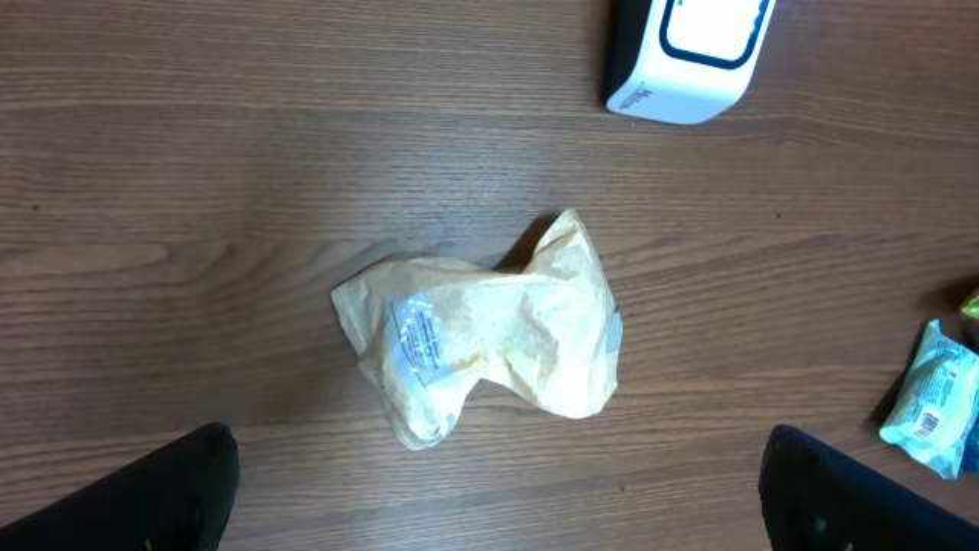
Prompt: Quick check: fingertips to the white rounded plastic barcode scanner, along the approach axis, how far? No need to be exact. Say it as you would aloud.
Response: twenty-nine centimetres

Prompt: teleop check: sideways distance from claw to the white rounded plastic barcode scanner? No need to be exact. Say it as you would aloud.
Response: thirteen centimetres right

